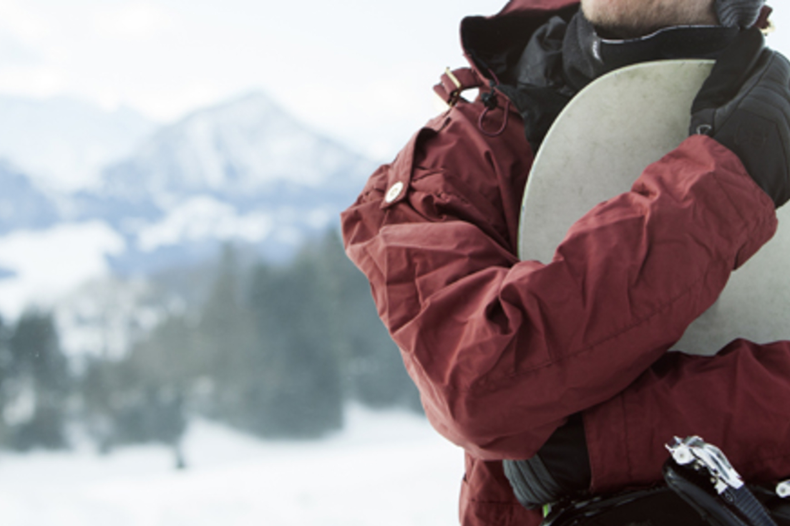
Measured from the camera, the closer of the binding ratchet buckle at x=706, y=462 and the drawstring cord at x=492, y=106 is the binding ratchet buckle.
Between the snowboard at x=644, y=138 and the black glove at x=767, y=118, the object deeper in the scene is the snowboard.
The jacket sleeve at x=540, y=311 is at a depth of 66.9 centimeters.
Out of the spot at pixel x=457, y=257 and the spot at pixel x=633, y=70, closest to the camera is the spot at pixel x=457, y=257.
The spot at pixel x=779, y=385 lies at roughly 72.3 centimeters from the camera.
Looking through the camera, the spot at pixel x=738, y=198 is about 69.5 centimeters away.
As the crow flies, the snowboard at x=644, y=138 to the jacket sleeve at x=540, y=311 is 29.4 centimeters.
